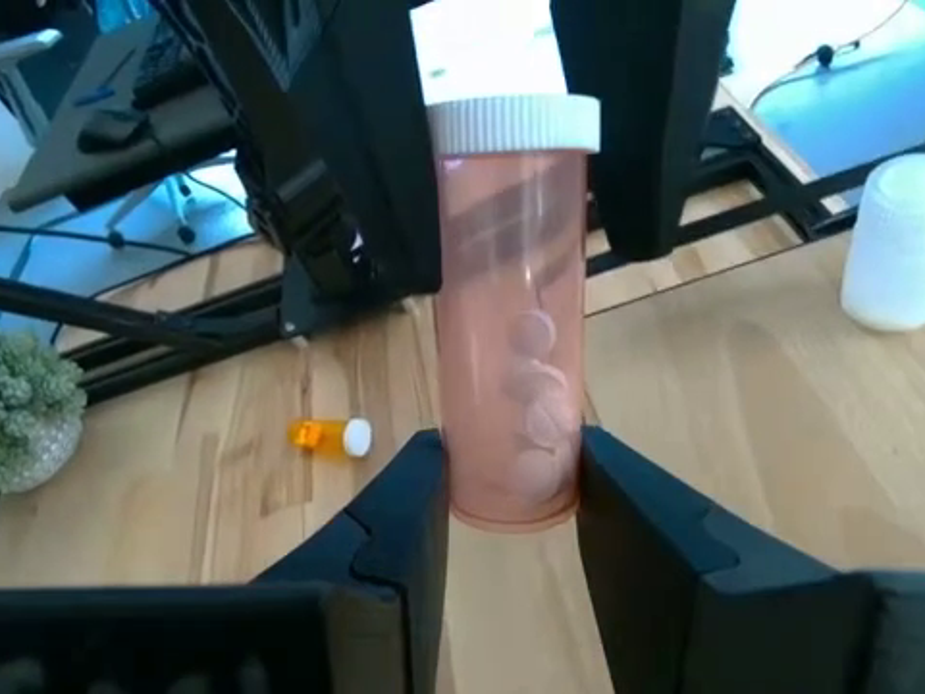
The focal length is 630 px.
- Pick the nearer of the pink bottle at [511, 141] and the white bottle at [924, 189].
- That's the pink bottle.
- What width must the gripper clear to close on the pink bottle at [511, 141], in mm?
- 22 mm or so.
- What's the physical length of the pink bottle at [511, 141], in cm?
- It comes to about 6.3 cm.
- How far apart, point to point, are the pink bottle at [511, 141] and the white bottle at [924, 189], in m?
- Approximately 0.193 m.
